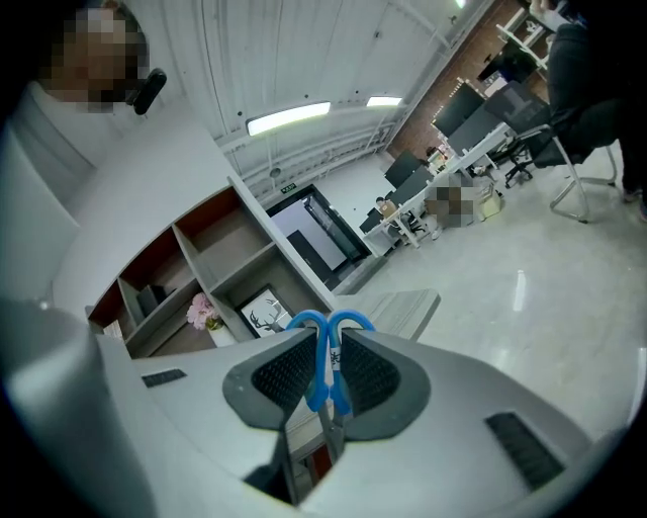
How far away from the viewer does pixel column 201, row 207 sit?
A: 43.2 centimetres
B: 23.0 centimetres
A: 43.2 centimetres
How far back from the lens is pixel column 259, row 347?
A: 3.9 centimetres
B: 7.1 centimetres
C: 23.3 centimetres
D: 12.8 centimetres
B: 7.1 centimetres
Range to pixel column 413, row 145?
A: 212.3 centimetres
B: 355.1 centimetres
B: 355.1 centimetres
